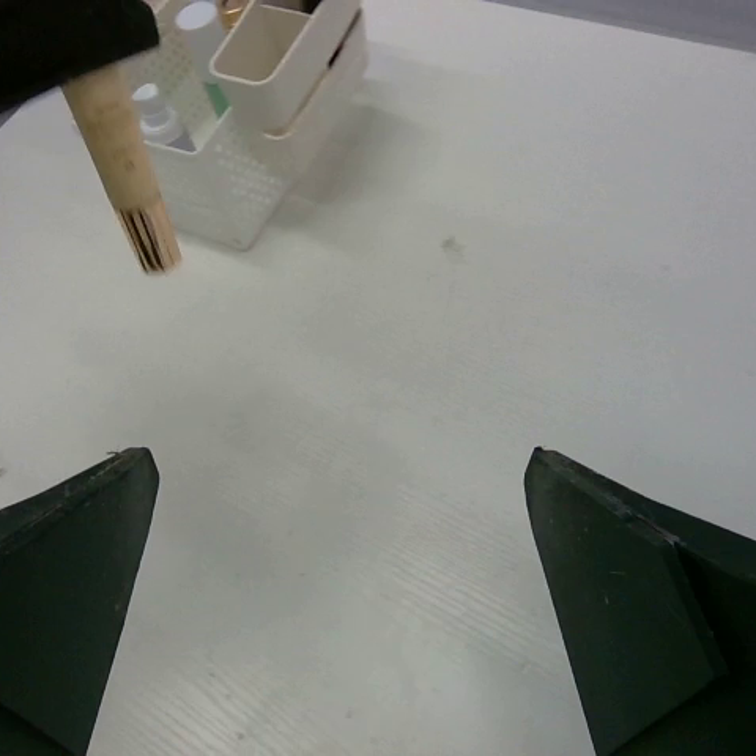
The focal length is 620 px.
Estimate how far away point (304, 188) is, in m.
0.49
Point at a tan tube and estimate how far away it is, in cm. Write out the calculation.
Position in the image: (98, 98)
Edges: (89, 75), (166, 268)
Span in pixels = √((166 - 89)² + (268 - 75)²) = 208 px
True span ≈ 7.1 cm
Depth = focal length × true span / span in pixels = 620 × 7.1 / 208 = 21.2 cm
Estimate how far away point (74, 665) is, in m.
0.11
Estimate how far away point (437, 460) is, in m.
0.37
